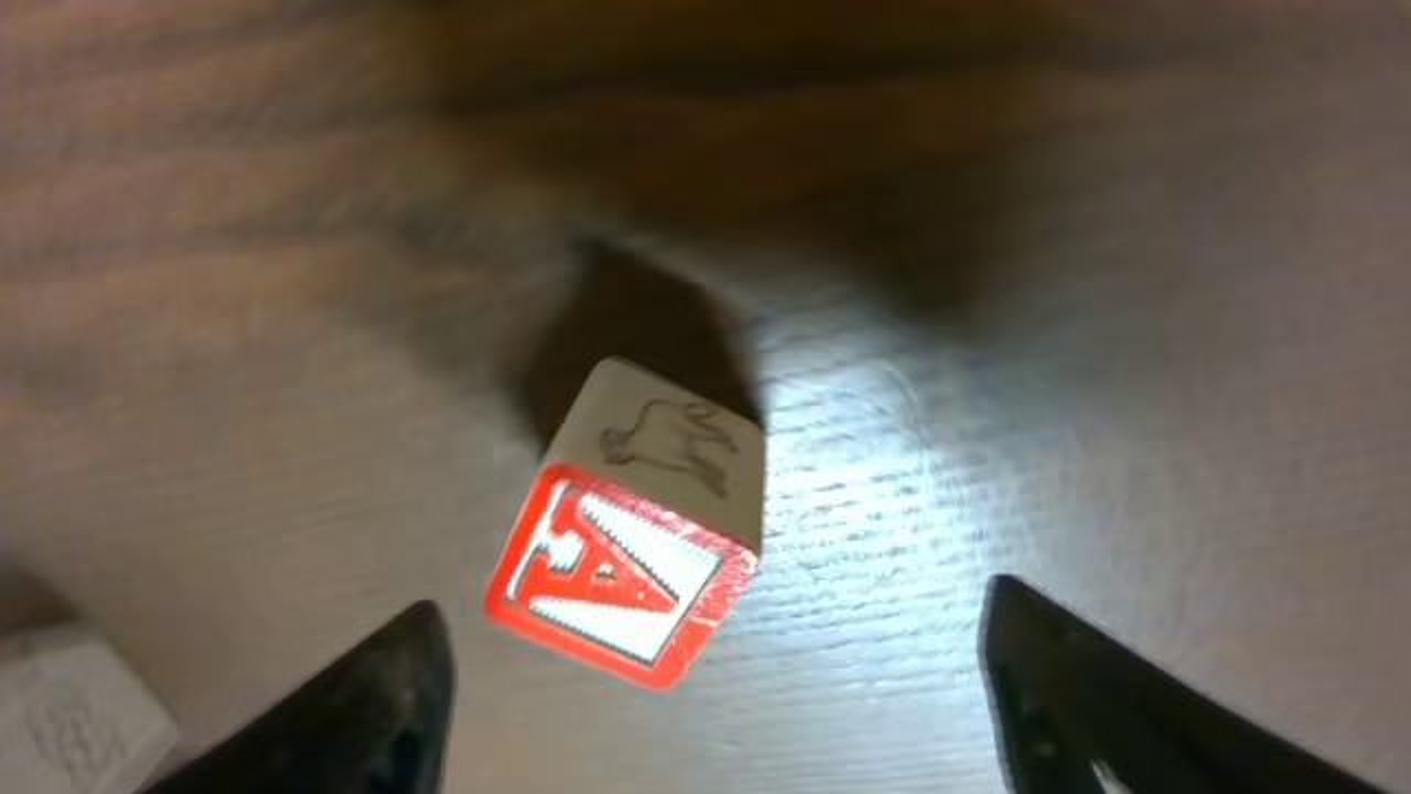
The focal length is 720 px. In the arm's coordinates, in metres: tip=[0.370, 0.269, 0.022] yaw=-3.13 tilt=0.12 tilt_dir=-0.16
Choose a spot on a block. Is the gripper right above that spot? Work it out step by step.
Block: pixel (629, 563)
Where the gripper would land: (697, 654)
Offset right in the image ~ -0.008 m
Offset up in the image ~ 0.014 m
Image right, in the arm's axes = (cos(yaw), sin(yaw)) = (cos(-3.13), sin(-3.13)) = (-1.000, -0.012)
Image up, in the arm's axes = (-sin(yaw), cos(yaw)) = (0.012, -1.000)
Move = offset right * image right + offset up * image up = -0.008 * (-1.000, -0.012) + 0.014 * (0.012, -1.000) = (0.008, -0.014) m
Target = tip + move = (0.370, 0.269) + (0.008, -0.014) = (0.378, 0.255) m
Distance to move = sqrt(0.008**2 + (-0.014)**2) = 0.016 m
Lined up (within 0.02 m)? 0.016 < 0.02, so yes
